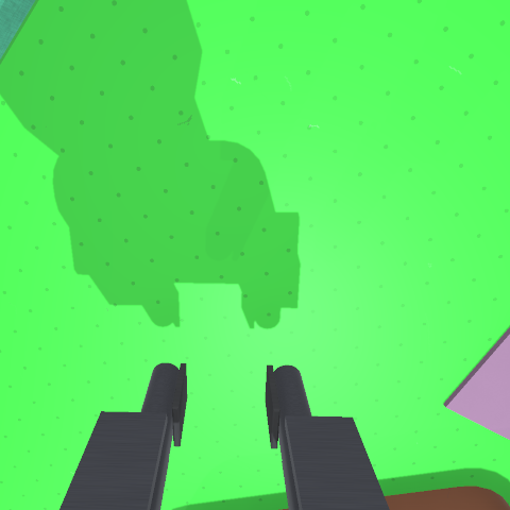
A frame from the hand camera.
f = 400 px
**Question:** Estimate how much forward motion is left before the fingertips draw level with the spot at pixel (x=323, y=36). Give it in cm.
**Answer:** 3.8cm more.

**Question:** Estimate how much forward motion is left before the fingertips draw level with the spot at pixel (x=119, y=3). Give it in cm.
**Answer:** 3.9cm more.

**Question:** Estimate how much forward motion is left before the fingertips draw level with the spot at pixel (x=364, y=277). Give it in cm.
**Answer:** 3.4cm more.

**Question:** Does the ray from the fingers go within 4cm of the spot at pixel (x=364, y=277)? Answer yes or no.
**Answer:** no

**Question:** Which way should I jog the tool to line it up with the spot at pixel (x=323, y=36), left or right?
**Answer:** I'm going with right.

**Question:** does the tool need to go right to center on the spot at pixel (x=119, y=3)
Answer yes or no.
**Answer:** no

